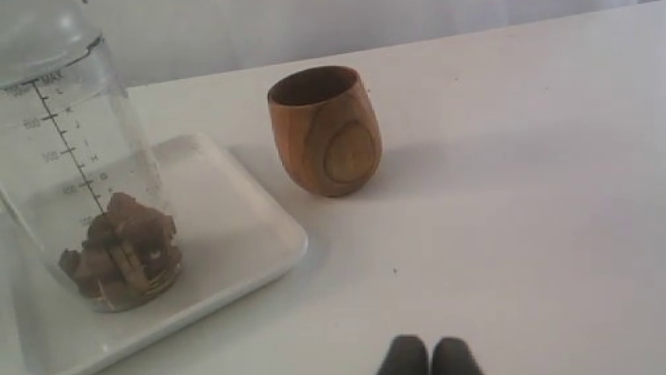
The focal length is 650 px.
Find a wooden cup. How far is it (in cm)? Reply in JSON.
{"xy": [326, 128], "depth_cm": 47.0}
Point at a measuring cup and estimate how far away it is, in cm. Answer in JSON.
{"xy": [79, 164], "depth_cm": 36.7}
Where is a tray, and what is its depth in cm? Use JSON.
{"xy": [223, 244], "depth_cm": 46.9}
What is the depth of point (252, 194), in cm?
51.1
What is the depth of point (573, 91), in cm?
57.9
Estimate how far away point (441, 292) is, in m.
0.39
